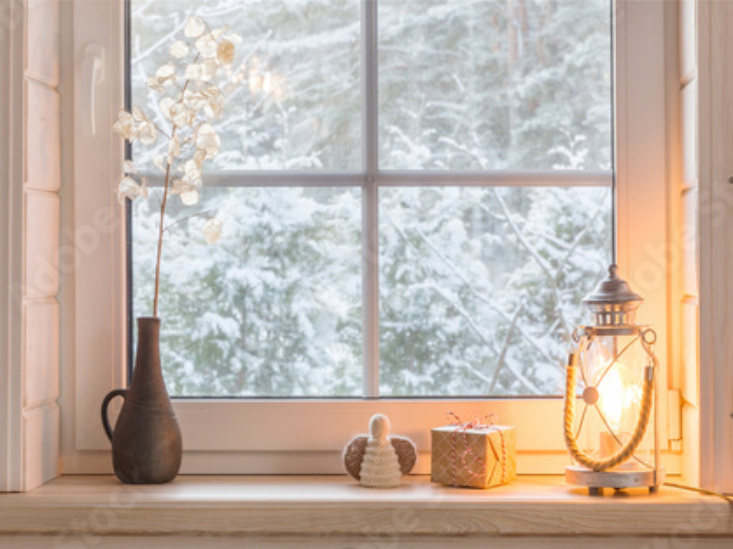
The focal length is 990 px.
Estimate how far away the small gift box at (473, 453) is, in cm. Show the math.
Endpoints: (430, 457), (516, 457)
Actual size: about 12.6 cm
Apparent size = 516 - 430 = 86 px
Depth = focal length * actual size / apparent size = 990 * 12.6 / 86 = 145.0 cm
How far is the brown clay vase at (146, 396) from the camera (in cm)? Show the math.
Endpoints: (139, 317), (170, 482)
Actual size: about 25.0 cm
Apparent size = sqrt((170 - 139)^2 + (482 - 317)^2) = 168 px
Depth = focal length * actual size / apparent size = 990 * 25.0 / 168 = 147.3 cm
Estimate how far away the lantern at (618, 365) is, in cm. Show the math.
Endpoints: (611, 263), (619, 490)
Actual size: about 33.2 cm
Apparent size = sqrt((619 - 611)^2 + (490 - 263)^2) = 227 px
Depth = focal length * actual size / apparent size = 990 * 33.2 / 227 = 144.8 cm
